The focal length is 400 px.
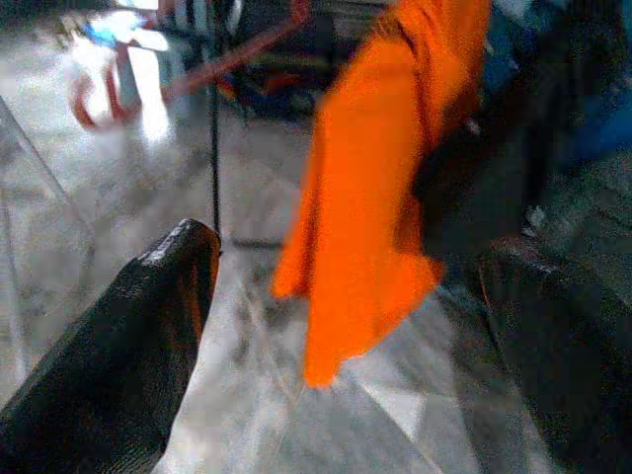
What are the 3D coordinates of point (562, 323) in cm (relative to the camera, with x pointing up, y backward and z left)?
(-1.6, -7.0, -4.3)

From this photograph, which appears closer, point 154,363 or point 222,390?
point 154,363

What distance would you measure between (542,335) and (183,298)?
0.07 meters

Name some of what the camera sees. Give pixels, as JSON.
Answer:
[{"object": "orange garment", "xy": [381, 187]}]

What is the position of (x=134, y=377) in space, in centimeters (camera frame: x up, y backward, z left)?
(-2.2, -6.1, 2.8)

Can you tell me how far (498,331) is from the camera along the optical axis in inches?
3.74

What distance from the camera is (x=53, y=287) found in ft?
3.09

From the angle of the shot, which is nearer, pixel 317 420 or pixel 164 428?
pixel 164 428

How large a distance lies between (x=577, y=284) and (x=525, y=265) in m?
0.01

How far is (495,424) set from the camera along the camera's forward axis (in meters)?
0.79

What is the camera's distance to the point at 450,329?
937mm

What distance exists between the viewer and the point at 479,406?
32.15 inches

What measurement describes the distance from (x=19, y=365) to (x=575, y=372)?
972 millimetres

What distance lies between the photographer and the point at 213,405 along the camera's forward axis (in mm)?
782

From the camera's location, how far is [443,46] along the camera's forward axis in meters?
0.37

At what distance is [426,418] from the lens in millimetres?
794

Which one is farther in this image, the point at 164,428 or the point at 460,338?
the point at 460,338

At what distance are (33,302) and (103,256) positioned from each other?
0.595ft
